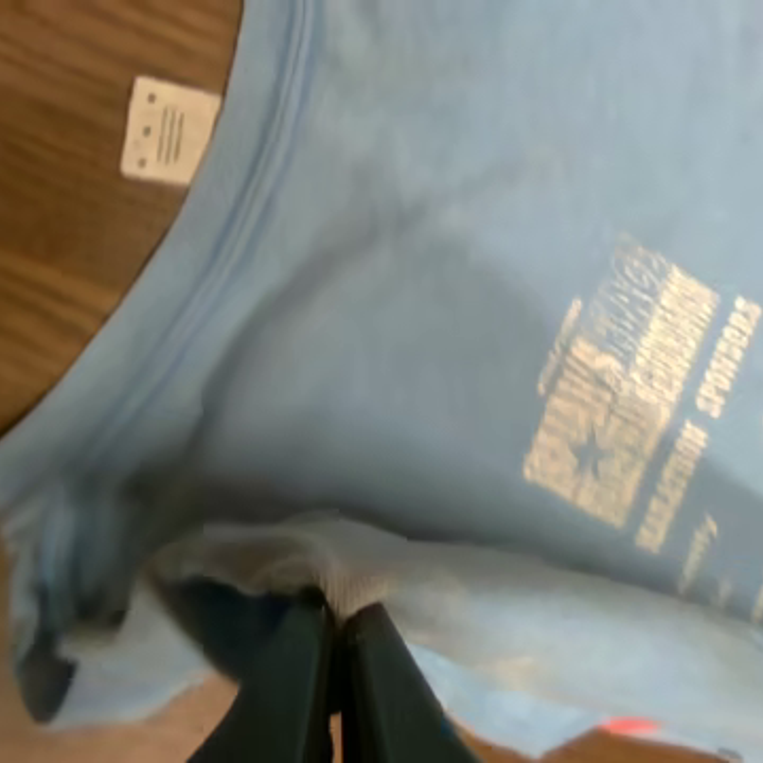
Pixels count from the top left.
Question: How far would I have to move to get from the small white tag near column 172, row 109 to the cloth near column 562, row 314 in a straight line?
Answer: 13.9cm

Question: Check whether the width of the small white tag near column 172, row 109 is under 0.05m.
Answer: yes

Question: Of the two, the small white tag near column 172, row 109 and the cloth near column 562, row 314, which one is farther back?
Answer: the cloth

